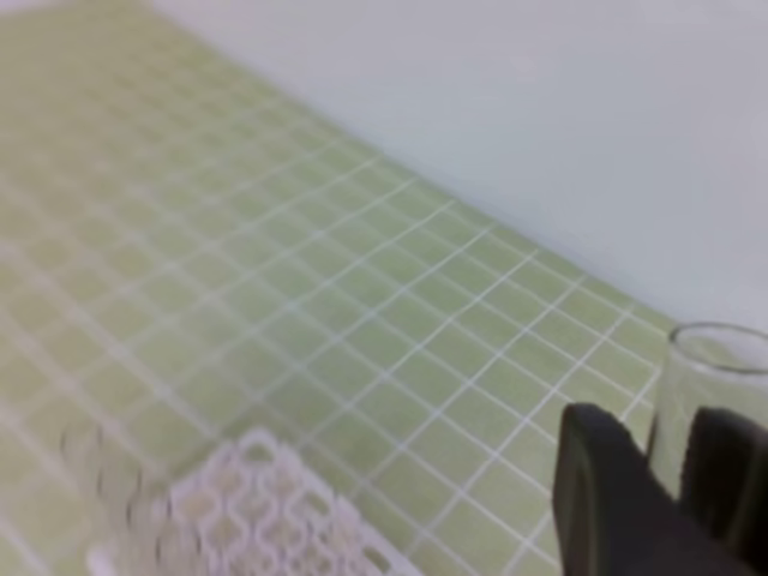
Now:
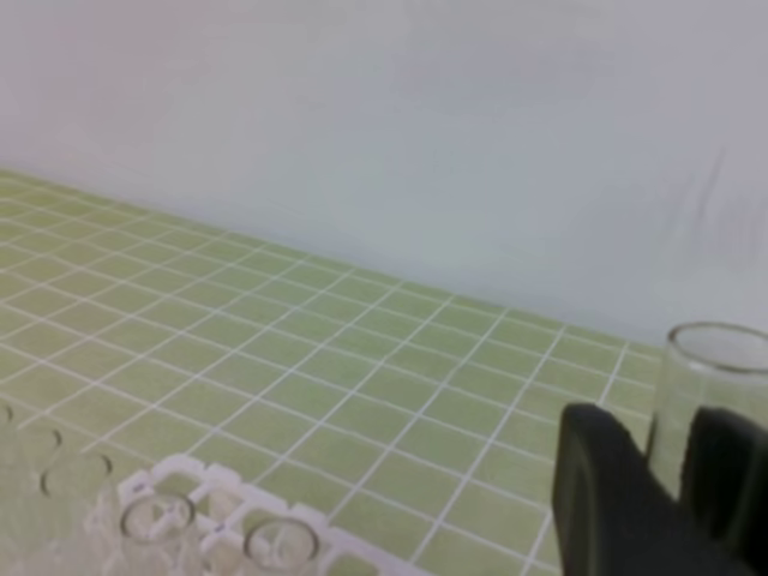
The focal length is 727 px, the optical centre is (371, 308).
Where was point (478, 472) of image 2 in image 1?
[506, 450]
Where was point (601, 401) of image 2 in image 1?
[638, 395]
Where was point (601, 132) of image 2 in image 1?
[708, 138]
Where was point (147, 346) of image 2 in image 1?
[251, 268]
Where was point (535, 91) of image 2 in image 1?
[653, 83]
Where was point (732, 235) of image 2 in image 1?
out of view
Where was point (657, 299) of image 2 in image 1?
[724, 301]
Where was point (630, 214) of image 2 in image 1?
[718, 220]
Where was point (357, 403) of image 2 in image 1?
[418, 362]
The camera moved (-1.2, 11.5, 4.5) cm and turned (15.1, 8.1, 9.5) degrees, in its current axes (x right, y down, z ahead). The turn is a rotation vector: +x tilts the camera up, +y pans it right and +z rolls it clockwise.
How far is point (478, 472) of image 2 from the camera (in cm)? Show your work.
Same point in image 1: (506, 450)
Lens distortion: small
With the camera's turn undone = (506, 450) rotated by (-15.1, -8.1, -9.5) degrees = (448, 641)
Disparity in y = 641 - 472 = 169 px
Pixels from centre = 641 - 308 = 333 px
Depth = (focal length · move down - pixels from centre · move ahead) / disparity = (727 · 11.5 - 333 · 4.5) / 169 = (8360.5 - 1498.5) / 169 = 6862 / 169 = 40.6 cm
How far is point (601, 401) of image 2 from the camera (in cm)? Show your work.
Same point in image 1: (638, 395)
Lens distortion: small
With the camera's turn undone = (638, 395) rotated by (-15.1, -8.1, -9.5) degrees = (565, 552)
Disparity in y = 552 - 401 = 151 px
Pixels from centre = 552 - 308 = 244 px
Depth = (focal length · move down - pixels from centre · move ahead) / disparity = (727 · 11.5 - 244 · 4.5) / 151 = (8360.5 - 1098) / 151 = 7262.5 / 151 = 48.1 cm
